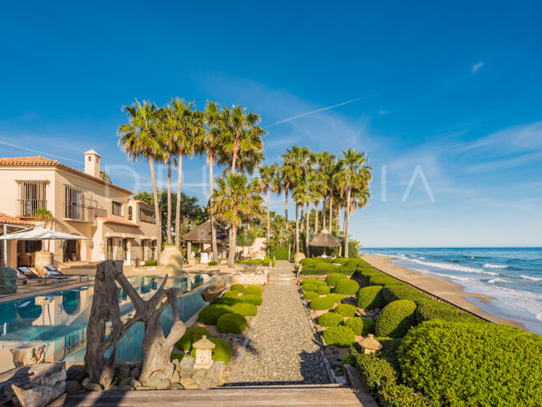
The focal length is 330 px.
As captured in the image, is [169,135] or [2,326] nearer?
[2,326]

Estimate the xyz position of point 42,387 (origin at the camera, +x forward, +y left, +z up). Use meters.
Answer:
(4.04, 2.83, -2.28)

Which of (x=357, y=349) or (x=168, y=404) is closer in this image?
(x=168, y=404)

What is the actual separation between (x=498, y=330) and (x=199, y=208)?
42.0 meters

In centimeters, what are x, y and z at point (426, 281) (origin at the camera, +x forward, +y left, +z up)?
(2755, -1311, -662)

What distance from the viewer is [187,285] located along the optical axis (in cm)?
1642

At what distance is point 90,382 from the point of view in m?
4.83

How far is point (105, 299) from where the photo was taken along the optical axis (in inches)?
193

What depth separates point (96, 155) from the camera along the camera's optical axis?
2881 centimetres

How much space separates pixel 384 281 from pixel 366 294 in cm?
159

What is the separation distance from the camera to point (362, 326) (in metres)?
9.70

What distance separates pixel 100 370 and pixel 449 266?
54.4m

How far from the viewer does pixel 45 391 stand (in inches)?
159

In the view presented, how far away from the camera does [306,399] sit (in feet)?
14.1

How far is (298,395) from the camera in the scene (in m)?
4.43

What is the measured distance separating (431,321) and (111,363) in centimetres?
502

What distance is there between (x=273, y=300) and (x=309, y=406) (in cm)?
1095

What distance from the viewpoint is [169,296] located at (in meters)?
5.72

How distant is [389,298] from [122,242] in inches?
967

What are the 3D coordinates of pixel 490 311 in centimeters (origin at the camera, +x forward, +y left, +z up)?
(1580, -1067, -525)

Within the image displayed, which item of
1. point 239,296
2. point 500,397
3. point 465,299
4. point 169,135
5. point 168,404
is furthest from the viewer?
point 169,135

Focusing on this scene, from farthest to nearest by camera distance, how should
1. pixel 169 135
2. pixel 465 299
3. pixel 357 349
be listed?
pixel 169 135, pixel 465 299, pixel 357 349

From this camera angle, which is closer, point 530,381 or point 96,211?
point 530,381
